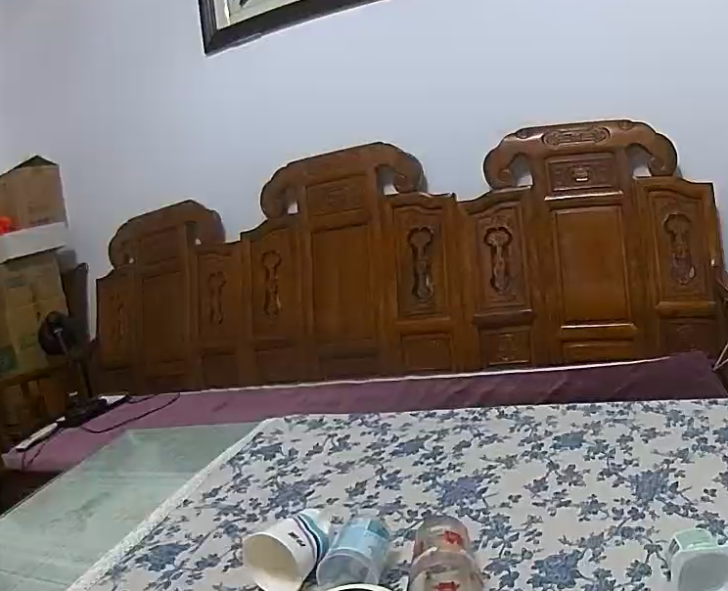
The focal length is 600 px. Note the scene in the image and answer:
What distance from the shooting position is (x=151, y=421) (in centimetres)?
168.0

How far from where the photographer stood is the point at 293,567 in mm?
527

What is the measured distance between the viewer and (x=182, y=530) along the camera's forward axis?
0.717 meters

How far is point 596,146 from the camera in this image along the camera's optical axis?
4.973ft

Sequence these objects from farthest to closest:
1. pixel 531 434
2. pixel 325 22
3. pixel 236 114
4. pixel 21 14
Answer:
pixel 21 14 → pixel 236 114 → pixel 325 22 → pixel 531 434

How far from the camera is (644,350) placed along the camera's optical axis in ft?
4.704

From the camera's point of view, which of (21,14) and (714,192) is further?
(21,14)

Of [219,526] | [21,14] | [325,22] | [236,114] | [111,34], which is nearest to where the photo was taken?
[219,526]

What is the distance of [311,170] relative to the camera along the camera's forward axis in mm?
1843

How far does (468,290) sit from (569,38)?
2.581ft

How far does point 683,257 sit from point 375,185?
34.69 inches

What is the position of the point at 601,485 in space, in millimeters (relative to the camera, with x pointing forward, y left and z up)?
(636, -276, -214)

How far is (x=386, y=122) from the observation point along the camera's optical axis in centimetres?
175.8

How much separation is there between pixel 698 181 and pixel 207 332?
156.8 centimetres

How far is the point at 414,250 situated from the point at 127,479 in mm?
1031

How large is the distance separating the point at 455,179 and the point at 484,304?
0.377 meters

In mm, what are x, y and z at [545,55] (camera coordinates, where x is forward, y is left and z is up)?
(1560, -476, 702)

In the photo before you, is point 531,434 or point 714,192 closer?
point 531,434

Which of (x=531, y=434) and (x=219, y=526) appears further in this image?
(x=531, y=434)

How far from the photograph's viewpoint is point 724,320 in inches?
50.56

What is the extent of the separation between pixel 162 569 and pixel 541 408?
0.612 metres

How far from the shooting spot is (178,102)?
2.029 m

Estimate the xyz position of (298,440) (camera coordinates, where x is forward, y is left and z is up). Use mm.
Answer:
(962, 108, -234)
